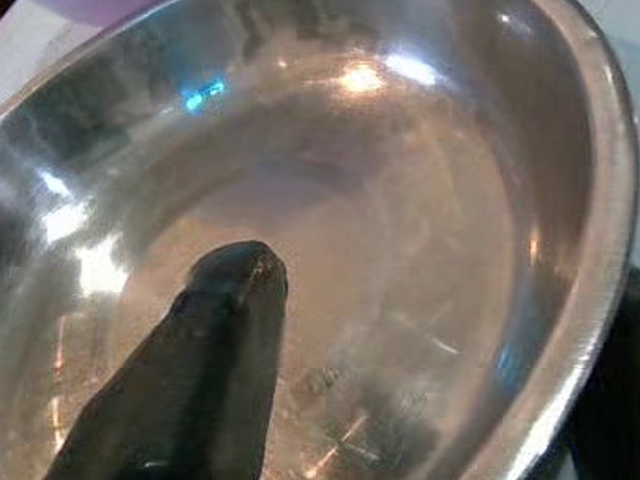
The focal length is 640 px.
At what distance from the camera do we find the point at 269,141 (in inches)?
6.89

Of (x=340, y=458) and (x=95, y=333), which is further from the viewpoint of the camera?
(x=95, y=333)

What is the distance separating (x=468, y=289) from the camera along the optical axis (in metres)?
0.12

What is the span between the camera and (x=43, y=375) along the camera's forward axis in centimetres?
16.4

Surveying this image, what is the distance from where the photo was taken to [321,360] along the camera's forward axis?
126 mm

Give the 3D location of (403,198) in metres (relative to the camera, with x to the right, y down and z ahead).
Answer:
(0.019, -0.009, 0.141)

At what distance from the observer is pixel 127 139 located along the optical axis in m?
0.19

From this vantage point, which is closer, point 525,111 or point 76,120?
point 525,111

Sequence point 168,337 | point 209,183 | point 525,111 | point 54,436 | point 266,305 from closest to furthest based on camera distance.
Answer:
point 168,337 < point 266,305 < point 525,111 < point 54,436 < point 209,183

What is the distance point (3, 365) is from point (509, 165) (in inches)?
5.28

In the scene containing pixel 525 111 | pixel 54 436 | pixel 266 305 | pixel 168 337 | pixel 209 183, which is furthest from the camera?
pixel 209 183

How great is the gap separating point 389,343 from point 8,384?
0.335ft

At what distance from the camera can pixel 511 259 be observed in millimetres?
120

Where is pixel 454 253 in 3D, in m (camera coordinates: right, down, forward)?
(0.027, 0.003, 0.127)

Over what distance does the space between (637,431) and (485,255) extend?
0.189ft

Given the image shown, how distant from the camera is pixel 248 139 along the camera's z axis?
0.18 metres

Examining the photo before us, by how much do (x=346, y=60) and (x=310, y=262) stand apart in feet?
0.19

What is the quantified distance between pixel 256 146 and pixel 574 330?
123 millimetres

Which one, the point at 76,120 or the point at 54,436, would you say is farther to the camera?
the point at 76,120

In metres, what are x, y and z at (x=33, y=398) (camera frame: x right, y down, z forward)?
(-0.070, 0.039, 0.161)

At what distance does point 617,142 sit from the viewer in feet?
0.28

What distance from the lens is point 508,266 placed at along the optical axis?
119 mm

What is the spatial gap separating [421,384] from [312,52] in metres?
0.10
